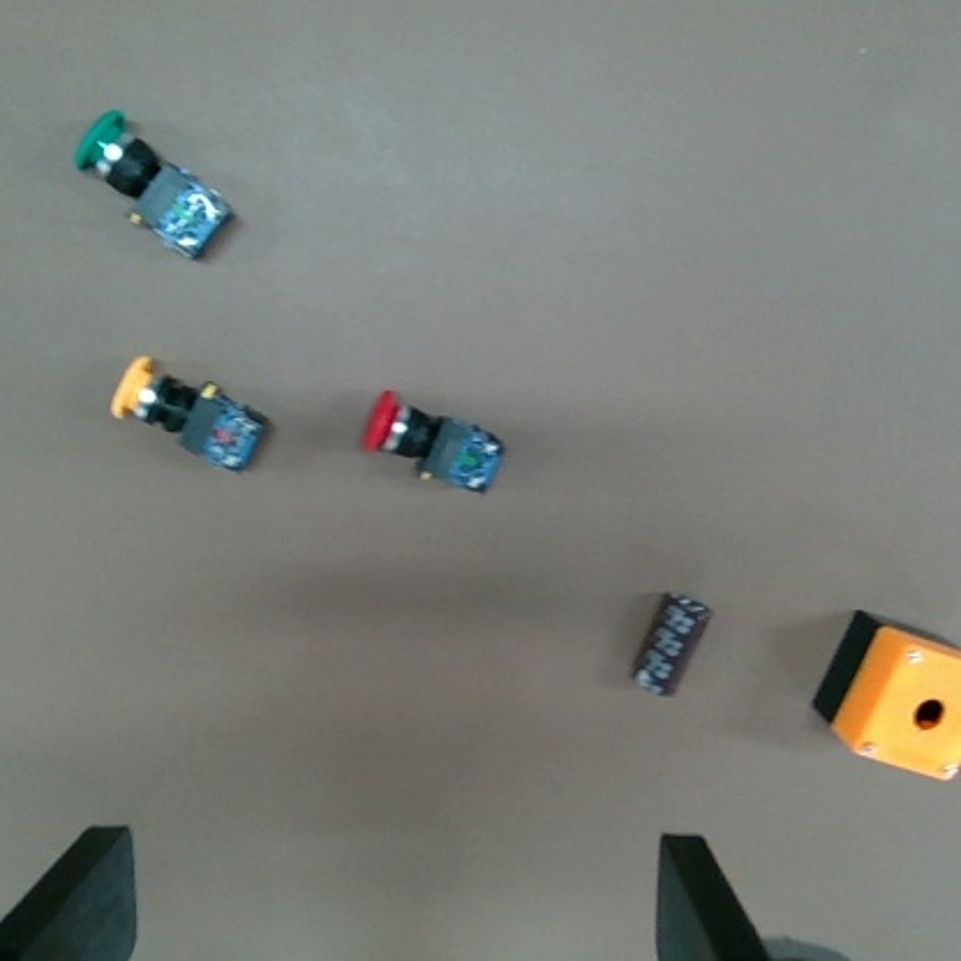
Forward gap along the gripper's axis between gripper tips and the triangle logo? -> Not visible
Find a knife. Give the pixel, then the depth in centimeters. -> Not in this picture
